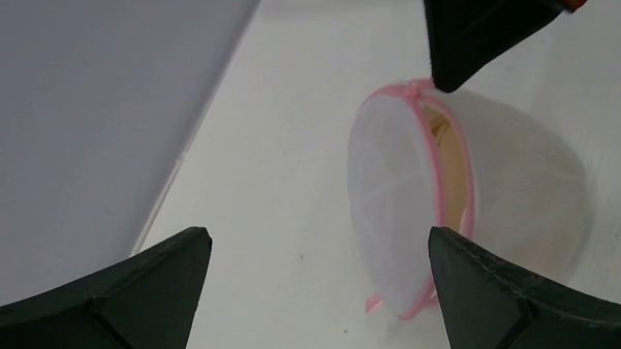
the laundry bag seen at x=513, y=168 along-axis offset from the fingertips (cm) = 15.7
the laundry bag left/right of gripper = right
